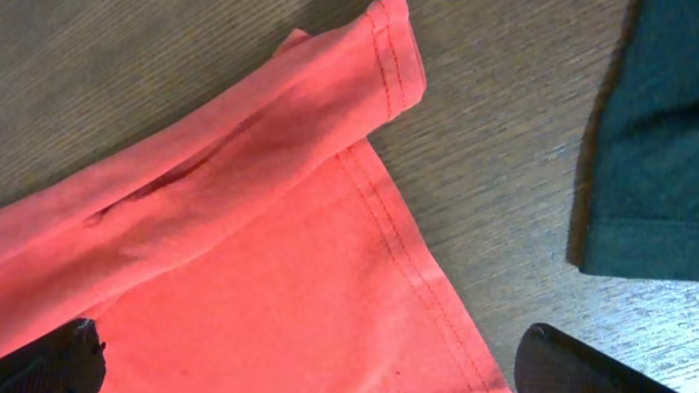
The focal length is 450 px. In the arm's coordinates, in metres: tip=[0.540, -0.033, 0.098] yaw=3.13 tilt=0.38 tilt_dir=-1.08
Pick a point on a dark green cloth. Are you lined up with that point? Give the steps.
Dark green cloth: pixel (672, 198)
Spot straight below the gripper: (353, 239)
Gap right in the image ≈ 0.120 m
Gap up in the image ≈ 0.022 m
Image right, in the arm's axes = (cos(yaw), sin(yaw)) = (cos(3.13), sin(3.13)) = (-1.000, 0.012)
Image up, in the arm's axes = (-sin(yaw), cos(yaw)) = (-0.012, -1.000)
Move = gap right × image right + gap up × image up = 0.120 × (-1.000, 0.012) + 0.022 × (-0.012, -1.000) = (-0.120, -0.021) m
Target = tip + move = (0.540, -0.033) + (-0.120, -0.021) = (0.420, -0.054) m
Length of the move = √((-0.120)² + (-0.021)²) = 0.122 m
Lined up (within 0.02 m)? 0.122 ≥ 0.02, so no
